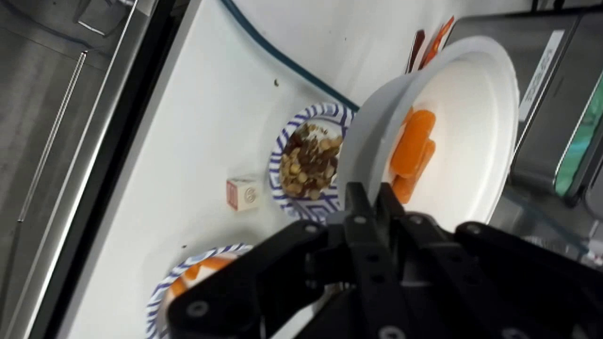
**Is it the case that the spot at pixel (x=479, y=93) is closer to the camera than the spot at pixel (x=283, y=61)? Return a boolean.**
True

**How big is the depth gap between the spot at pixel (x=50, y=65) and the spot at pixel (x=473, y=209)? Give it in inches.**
27.8

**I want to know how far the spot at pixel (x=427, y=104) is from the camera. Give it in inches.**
9.4

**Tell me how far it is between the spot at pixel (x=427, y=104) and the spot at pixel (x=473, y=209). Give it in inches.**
3.5

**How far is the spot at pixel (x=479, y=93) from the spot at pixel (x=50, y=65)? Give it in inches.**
44.5

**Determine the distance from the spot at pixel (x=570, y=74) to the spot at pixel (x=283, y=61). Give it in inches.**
13.2

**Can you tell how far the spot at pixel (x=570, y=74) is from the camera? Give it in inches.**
15.9

